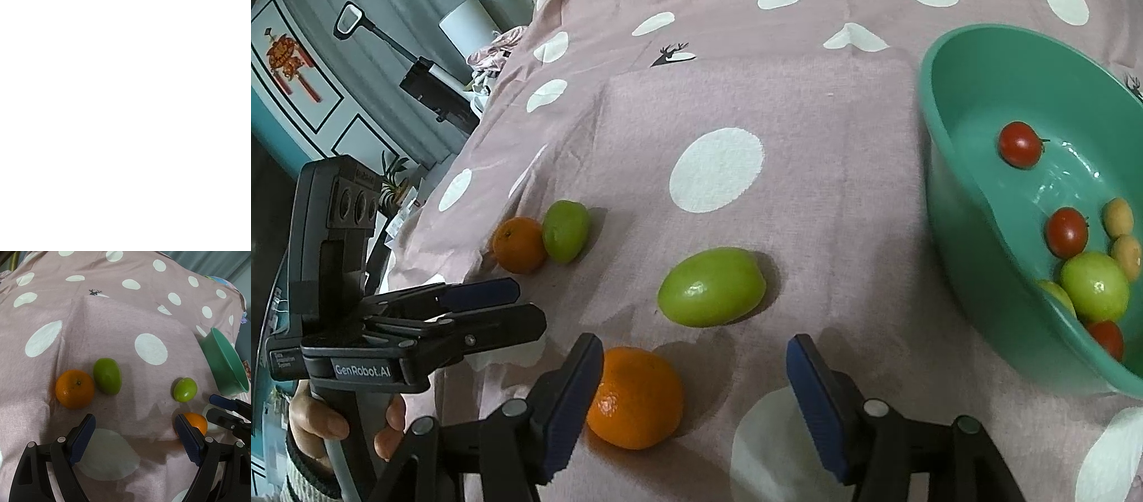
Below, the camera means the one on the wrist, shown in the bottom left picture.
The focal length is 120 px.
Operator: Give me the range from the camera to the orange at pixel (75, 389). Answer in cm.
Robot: 10.5 centimetres
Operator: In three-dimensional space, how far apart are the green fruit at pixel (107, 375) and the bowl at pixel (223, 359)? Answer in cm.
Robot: 23.0 centimetres
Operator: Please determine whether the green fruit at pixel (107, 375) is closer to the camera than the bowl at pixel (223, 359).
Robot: Yes
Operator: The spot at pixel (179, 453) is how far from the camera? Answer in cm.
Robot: 10.8 centimetres
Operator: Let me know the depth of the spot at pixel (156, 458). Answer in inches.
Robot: 3.9 inches
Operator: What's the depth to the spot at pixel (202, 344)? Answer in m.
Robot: 0.253 metres
